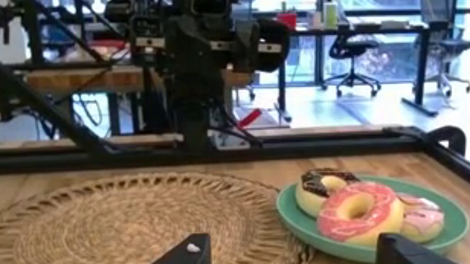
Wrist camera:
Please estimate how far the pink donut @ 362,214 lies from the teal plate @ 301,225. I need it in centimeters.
I get 6.4cm.

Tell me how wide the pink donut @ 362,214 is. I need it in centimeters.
Somewhere near 7.7cm.

